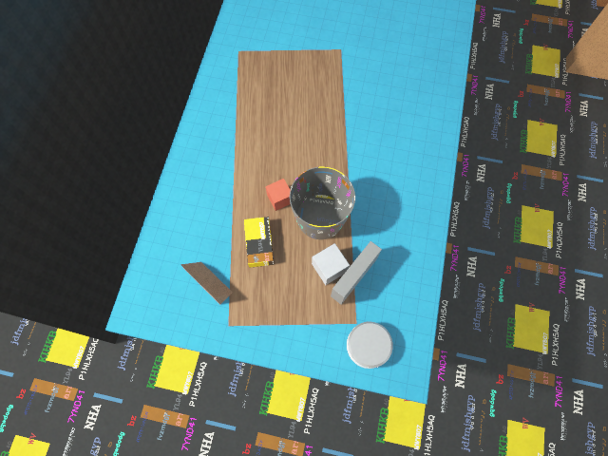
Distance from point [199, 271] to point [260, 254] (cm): 12.5cm
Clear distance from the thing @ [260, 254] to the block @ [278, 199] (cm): 2.7cm
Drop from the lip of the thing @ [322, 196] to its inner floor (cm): 10.4cm
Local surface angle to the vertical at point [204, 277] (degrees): 26 deg
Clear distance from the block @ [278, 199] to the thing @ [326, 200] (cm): 1.2cm
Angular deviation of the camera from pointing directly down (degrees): 20 deg
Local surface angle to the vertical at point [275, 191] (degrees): 89 deg
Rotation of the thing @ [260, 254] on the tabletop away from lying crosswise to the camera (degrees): 83 deg
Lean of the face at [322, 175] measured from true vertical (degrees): 6 deg
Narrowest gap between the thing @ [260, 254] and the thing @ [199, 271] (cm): 5.9cm
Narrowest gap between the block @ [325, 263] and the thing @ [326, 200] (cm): 2.2cm
